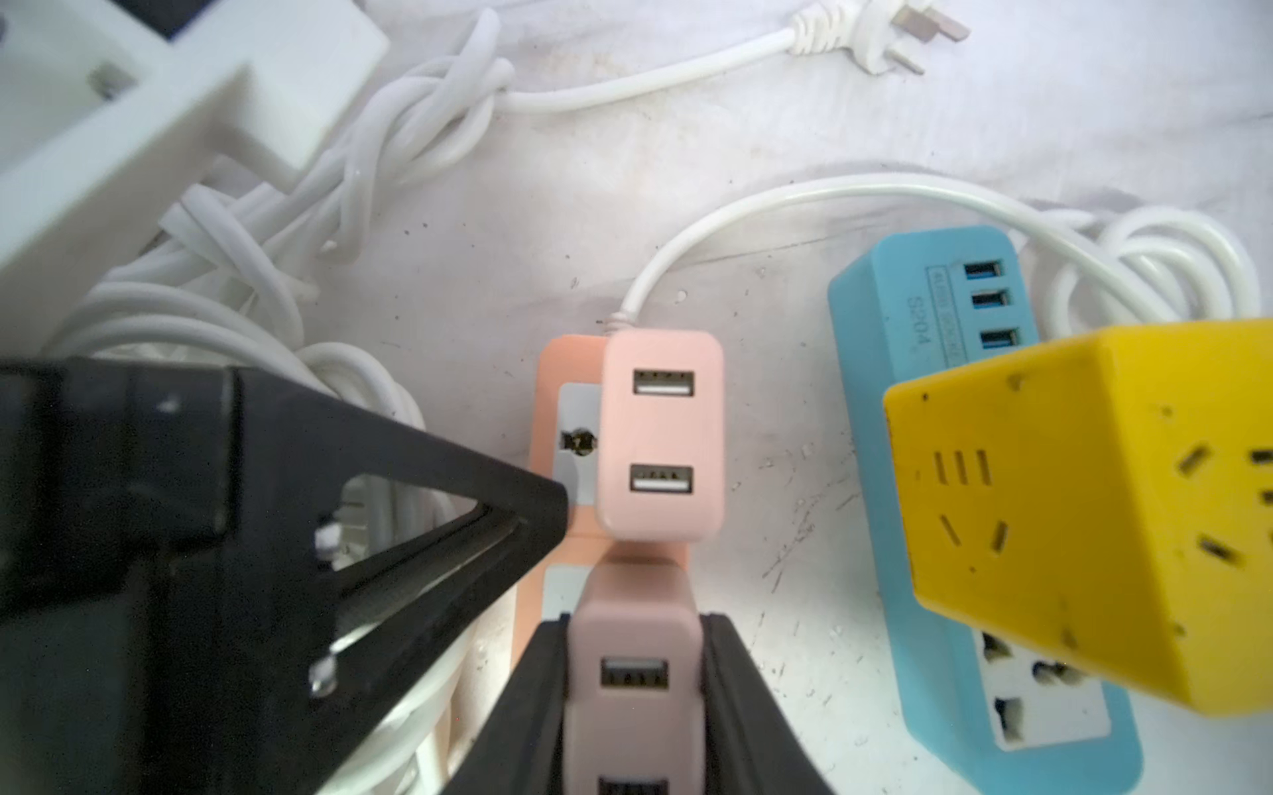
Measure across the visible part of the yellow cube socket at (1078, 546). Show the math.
Physical size ≈ 5.8 cm
Edge pixels: (1078, 337), (1078, 666)
Size in pixels = 666 - 337 = 329 px
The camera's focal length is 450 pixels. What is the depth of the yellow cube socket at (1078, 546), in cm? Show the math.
Depth = focal length · physical size / size in pixels = 450 · 5.8 / 329 = 7.9 cm
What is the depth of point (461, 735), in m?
0.15
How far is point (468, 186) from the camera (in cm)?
18.1
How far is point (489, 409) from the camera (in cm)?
16.5
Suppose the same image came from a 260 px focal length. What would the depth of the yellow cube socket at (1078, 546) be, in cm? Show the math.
Depth = focal length · physical size / size in pixels = 260 · 5.8 / 329 = 4.6 cm
